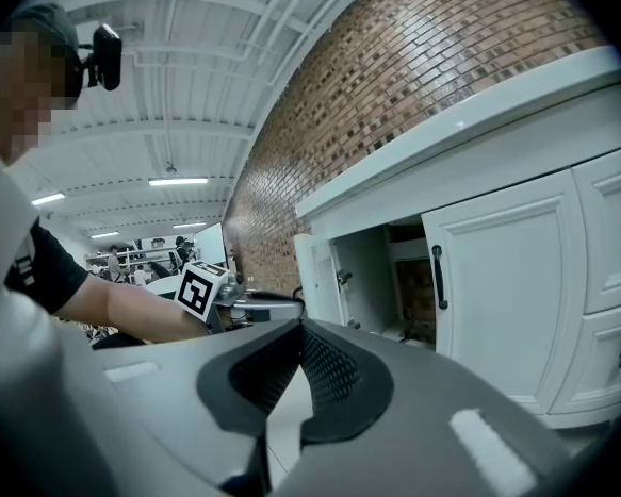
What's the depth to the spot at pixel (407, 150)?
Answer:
The spot at pixel (407, 150) sits about 248 millimetres away.
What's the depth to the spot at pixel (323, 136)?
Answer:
The spot at pixel (323, 136) sits about 1066 millimetres away.
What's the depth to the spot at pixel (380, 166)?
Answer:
The spot at pixel (380, 166) sits about 297 millimetres away.
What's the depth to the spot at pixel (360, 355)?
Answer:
The spot at pixel (360, 355) sits about 66 millimetres away.
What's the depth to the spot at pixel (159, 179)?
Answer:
The spot at pixel (159, 179) sits about 2449 millimetres away.
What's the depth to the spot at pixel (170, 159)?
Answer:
The spot at pixel (170, 159) sits about 2273 millimetres away.
